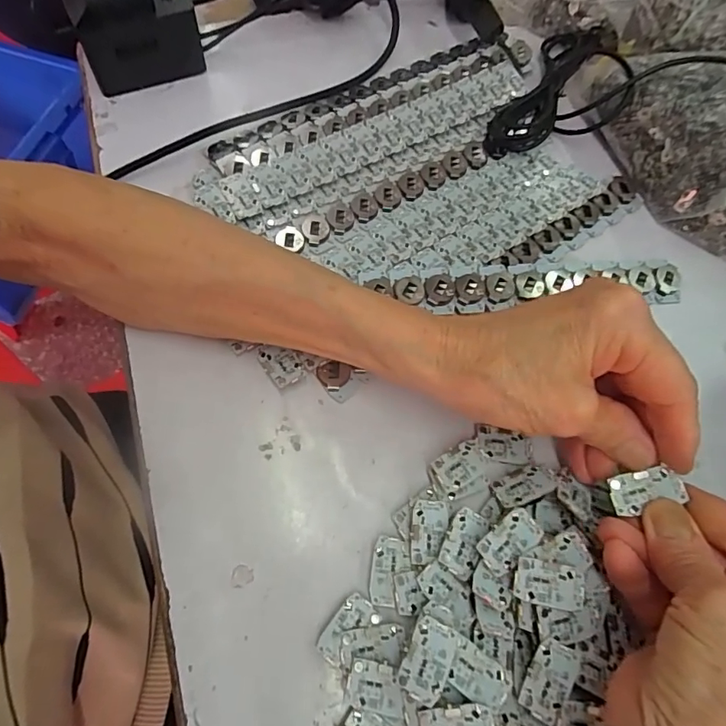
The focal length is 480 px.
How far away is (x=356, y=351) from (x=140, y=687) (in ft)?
0.948

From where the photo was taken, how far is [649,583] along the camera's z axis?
0.690 ft

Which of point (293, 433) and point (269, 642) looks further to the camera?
point (293, 433)

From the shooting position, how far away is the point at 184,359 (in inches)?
10.19

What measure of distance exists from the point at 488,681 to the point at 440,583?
0.131 feet

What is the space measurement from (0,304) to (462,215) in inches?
21.52

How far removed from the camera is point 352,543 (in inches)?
9.11

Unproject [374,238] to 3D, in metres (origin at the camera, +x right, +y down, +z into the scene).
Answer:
(0.006, -0.076, 0.298)

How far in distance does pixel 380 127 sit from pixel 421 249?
0.096 metres

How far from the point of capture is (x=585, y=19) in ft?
1.225

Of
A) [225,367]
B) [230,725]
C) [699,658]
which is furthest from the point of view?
[225,367]

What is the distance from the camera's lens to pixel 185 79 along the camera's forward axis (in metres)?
0.344

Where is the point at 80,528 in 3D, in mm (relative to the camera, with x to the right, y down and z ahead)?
(-194, 114, 319)

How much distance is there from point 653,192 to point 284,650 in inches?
13.61

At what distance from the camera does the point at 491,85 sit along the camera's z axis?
354 millimetres

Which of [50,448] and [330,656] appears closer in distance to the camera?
[330,656]

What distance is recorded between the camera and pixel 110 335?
1109 millimetres

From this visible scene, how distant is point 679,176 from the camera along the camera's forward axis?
31.6 cm

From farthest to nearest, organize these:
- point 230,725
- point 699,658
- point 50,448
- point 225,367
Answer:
point 50,448
point 225,367
point 230,725
point 699,658

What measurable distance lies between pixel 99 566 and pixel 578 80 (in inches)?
18.95

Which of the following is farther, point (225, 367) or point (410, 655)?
point (225, 367)

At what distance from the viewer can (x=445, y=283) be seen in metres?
0.281

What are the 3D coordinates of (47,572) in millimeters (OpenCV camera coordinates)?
(-198, 132, 290)
